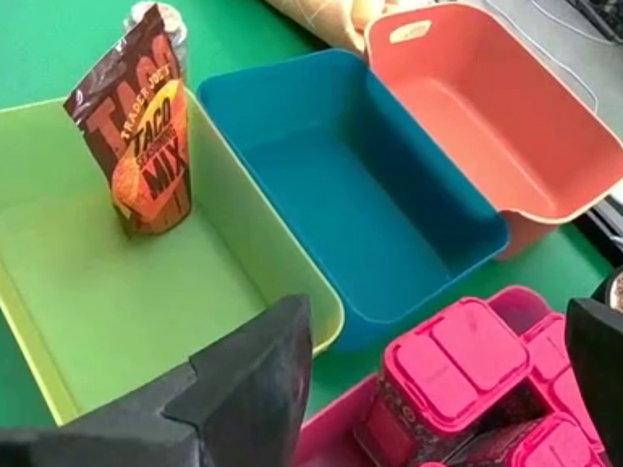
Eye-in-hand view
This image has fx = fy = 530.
Please estimate how far the point at (235,466) lies from the point at (620,31). In inches, please.
134.1 inches
Who is nearer to the camera, the point at (466,396) or the point at (180,301)?
the point at (466,396)
distance camera the point at (235,466)
In inches, please.
2.8 inches
Estimate the camera's range to the point at (620,31). In inches, please.
107.8 inches
Estimate how far from the lens the point at (538,0) is. In inches, please.
106.8 inches
Determine whether the point at (94,370) is positioned farther from the camera than the point at (461,26). Write 1 for yes and 0 for no.
0
What's the straight distance from the point at (461,26) over to the point at (94,370)? In inches, please.
15.0 inches
